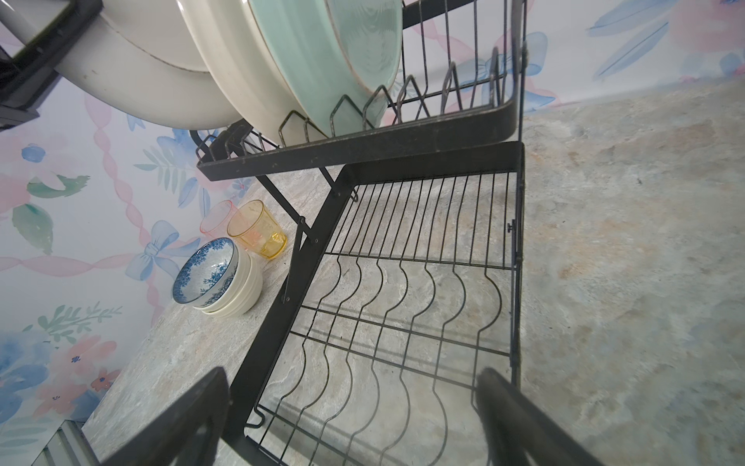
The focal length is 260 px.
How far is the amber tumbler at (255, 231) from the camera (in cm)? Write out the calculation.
True size ≈ 11.3 cm
Endpoints: (238, 208), (274, 257)
Apparent size = √((274 − 238)² + (257 − 208)²) = 61 px
Distance from the camera = focal length × true size ÷ apparent size = 260 × 11.3 ÷ 61 = 48.2 cm
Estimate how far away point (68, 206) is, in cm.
51.2
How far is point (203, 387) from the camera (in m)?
0.081
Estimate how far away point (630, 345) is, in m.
0.232
